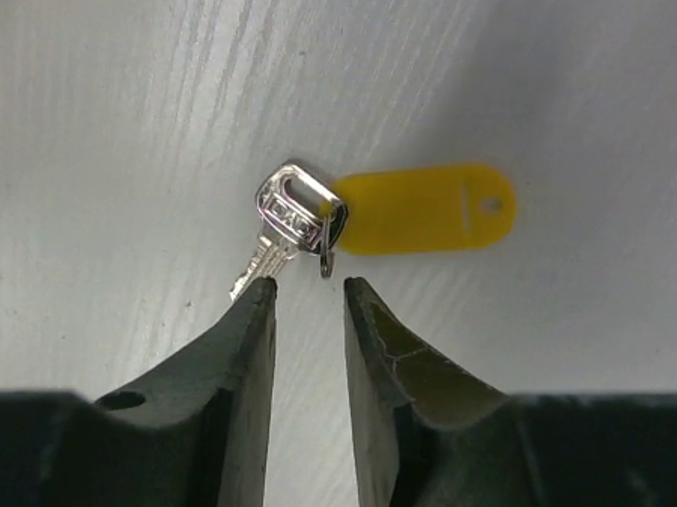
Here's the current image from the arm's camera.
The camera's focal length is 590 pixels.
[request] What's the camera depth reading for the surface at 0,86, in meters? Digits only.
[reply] 0.154
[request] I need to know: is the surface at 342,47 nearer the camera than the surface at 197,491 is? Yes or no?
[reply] no
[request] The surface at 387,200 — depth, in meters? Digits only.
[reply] 0.148
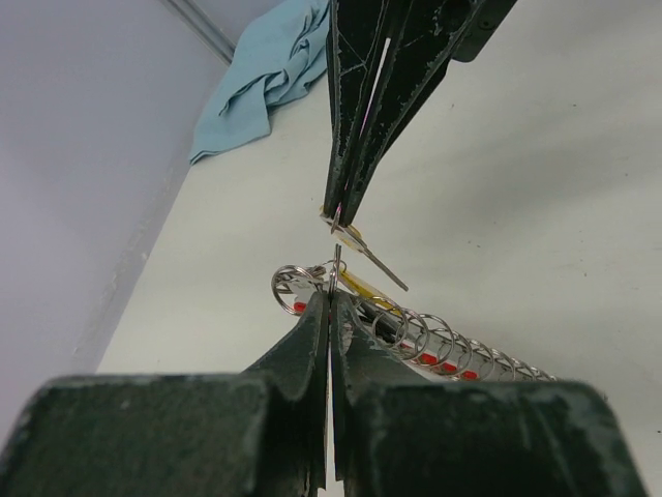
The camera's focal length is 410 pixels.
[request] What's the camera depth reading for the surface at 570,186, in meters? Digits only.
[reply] 0.269
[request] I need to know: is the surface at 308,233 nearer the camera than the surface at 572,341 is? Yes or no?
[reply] no
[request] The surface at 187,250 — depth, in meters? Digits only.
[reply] 0.563
